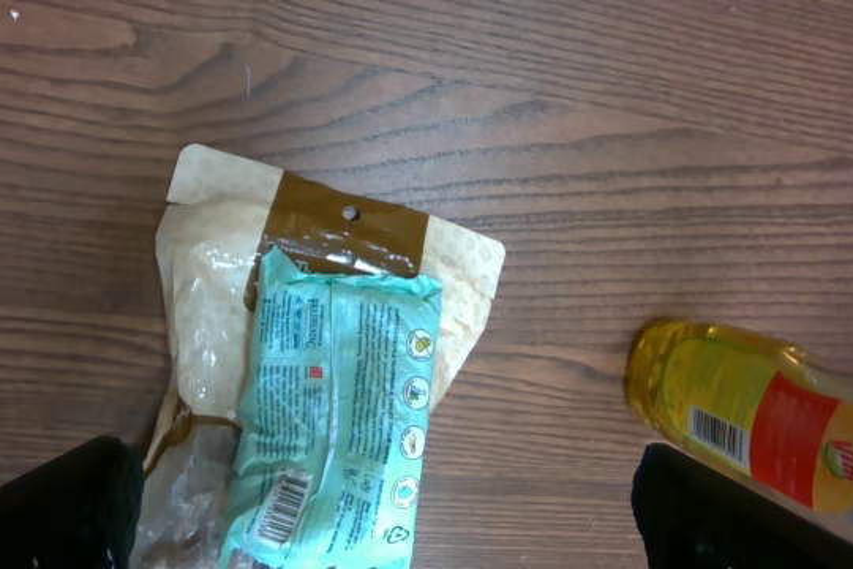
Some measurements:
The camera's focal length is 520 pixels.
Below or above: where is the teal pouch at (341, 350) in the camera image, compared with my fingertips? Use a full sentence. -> The teal pouch at (341, 350) appears above the fingertips in the camera image.
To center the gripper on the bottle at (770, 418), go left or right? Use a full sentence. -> The bottle at (770, 418) lies to the gripper's right.
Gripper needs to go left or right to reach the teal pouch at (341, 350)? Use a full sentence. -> The teal pouch at (341, 350) lies to the gripper's left.
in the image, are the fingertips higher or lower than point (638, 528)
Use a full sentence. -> The fingertips are higher in the image.
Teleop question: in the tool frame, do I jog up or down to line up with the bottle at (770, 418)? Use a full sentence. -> In the gripper frame, pointing straight at the bottle at (770, 418) requires the gripper to move down.
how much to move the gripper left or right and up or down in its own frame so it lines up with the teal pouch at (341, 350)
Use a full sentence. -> Aligning the claw with the teal pouch at (341, 350) in the gripper's own frame takes 1.4 cm left and 3.8 cm down.
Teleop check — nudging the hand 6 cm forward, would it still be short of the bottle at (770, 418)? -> Yes.
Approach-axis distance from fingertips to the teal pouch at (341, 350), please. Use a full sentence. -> Depth-wise, along the approach, the teal pouch at (341, 350) lies in front of the fingers by 9.8 cm.
